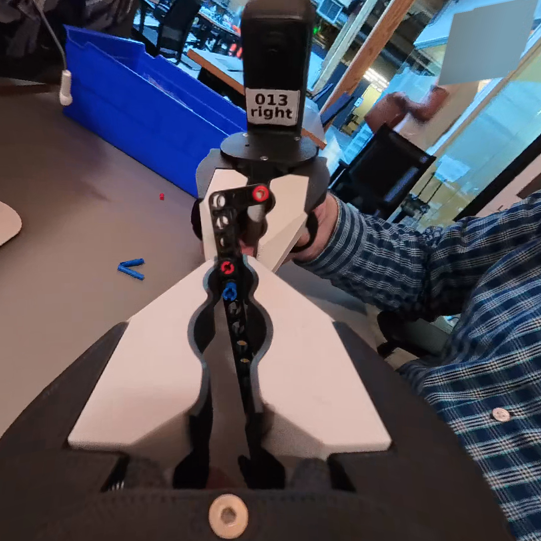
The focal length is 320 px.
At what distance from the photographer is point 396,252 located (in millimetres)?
432

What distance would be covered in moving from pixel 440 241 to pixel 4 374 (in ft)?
1.563

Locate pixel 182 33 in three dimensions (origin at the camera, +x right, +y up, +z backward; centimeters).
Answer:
(-83.8, 215.7, -304.5)

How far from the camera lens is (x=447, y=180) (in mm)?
4287

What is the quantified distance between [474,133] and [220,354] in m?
4.825

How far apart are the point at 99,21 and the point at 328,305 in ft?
1.819

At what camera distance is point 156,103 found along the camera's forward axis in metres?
0.409

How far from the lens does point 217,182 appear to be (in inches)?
8.69

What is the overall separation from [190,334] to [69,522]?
0.163 ft

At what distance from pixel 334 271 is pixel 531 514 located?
0.844 feet

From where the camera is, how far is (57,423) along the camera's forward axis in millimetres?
59

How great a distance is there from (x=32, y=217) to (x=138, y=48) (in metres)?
0.433

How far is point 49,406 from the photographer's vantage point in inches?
2.46

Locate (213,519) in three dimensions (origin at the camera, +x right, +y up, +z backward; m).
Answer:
(-0.009, -0.039, -0.046)

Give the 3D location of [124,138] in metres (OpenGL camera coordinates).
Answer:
(-0.206, 0.182, -0.440)

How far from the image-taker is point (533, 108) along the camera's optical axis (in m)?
3.786

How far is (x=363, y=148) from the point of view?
249.8 cm

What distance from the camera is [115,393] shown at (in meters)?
0.067
